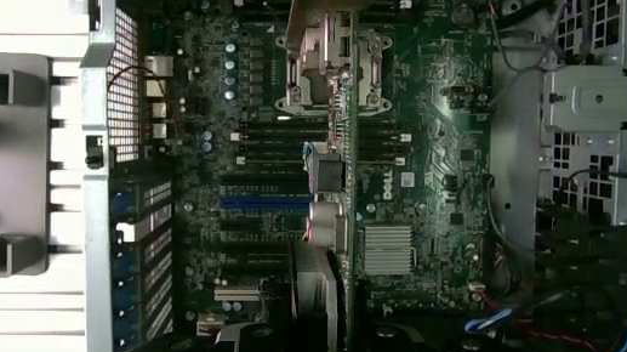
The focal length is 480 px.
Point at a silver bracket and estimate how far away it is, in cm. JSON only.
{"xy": [588, 98], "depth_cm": 34.9}
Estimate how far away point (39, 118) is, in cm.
44.1
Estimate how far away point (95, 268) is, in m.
0.283
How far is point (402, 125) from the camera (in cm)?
42.8
